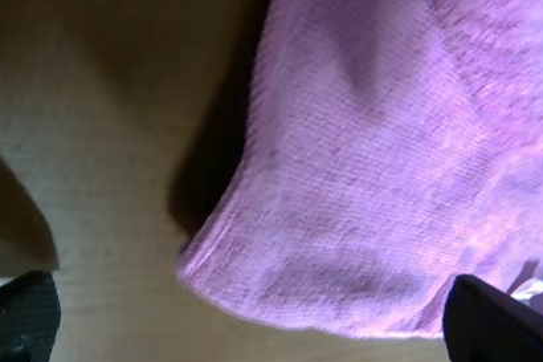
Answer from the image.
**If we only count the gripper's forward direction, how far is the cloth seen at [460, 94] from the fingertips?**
approx. 7.2 centimetres

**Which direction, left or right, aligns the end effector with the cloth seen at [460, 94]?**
right

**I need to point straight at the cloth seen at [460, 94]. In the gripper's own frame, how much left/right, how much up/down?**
right: 7.6 centimetres and up: 2.1 centimetres

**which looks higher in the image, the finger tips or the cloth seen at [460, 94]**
the cloth seen at [460, 94]

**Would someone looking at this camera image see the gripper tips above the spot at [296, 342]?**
yes

